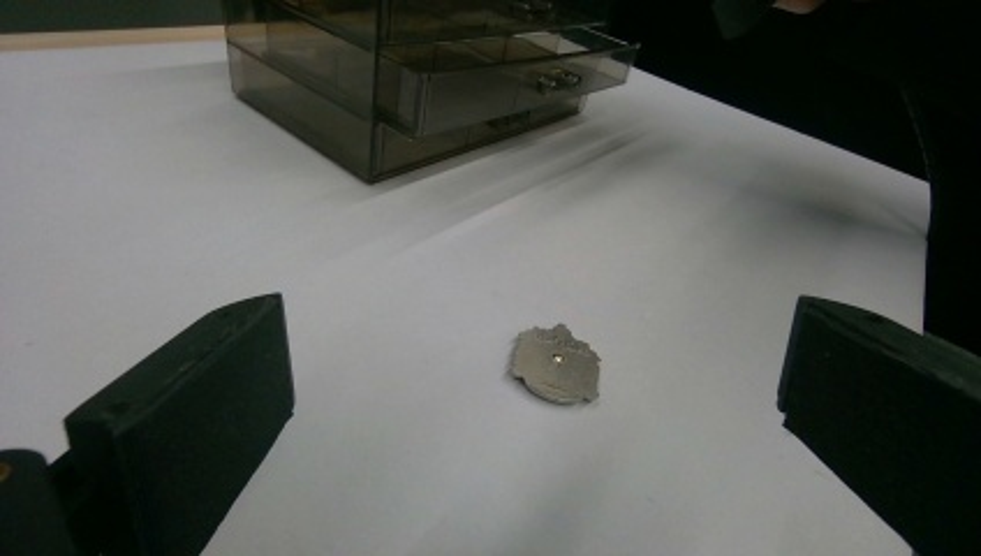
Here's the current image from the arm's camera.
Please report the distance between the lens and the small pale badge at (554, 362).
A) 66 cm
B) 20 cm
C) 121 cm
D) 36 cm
B)
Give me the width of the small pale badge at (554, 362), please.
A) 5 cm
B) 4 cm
B)
